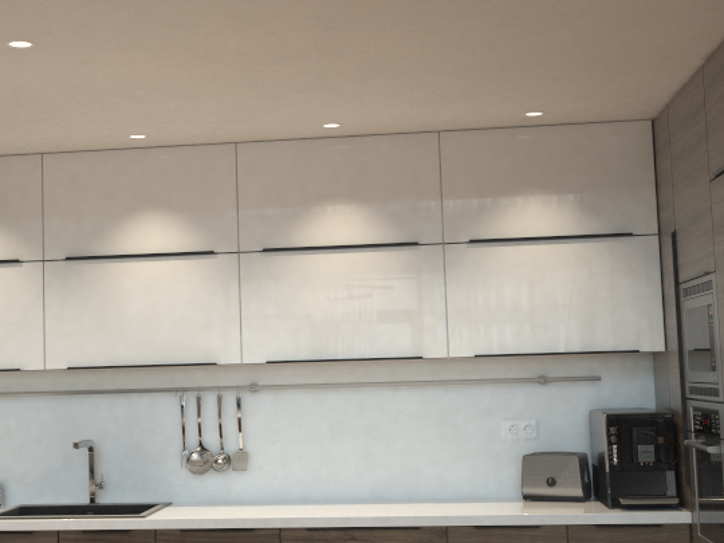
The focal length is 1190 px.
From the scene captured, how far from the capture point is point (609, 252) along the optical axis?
194 inches

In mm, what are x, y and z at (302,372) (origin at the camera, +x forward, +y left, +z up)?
(5279, 266, -447)

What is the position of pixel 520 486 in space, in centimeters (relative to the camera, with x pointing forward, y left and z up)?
(518, -68, -92)

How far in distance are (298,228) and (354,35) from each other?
5.20ft

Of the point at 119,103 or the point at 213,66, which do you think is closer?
the point at 213,66

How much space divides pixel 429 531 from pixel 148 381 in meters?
1.50

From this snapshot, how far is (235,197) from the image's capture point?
5.04 m

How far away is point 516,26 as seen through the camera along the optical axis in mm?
3521

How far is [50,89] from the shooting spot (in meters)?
3.99

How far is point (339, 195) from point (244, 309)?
626 millimetres

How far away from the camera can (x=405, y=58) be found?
12.5 feet

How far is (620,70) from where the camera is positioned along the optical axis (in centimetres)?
412

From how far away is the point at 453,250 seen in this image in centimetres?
496

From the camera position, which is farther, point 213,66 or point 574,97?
point 574,97

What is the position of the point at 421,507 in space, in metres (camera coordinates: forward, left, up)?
(4.88, -0.24, -0.96)

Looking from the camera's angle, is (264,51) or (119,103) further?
(119,103)

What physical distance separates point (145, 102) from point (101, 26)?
3.13ft

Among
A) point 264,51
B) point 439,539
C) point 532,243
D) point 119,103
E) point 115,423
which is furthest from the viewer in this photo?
point 115,423

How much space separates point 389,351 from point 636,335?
0.99 meters

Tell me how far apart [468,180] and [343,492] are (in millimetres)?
1465

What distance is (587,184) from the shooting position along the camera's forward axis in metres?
4.95

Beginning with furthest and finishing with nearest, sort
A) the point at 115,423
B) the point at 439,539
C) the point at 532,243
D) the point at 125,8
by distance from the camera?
1. the point at 115,423
2. the point at 532,243
3. the point at 439,539
4. the point at 125,8

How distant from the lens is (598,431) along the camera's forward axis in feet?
16.0
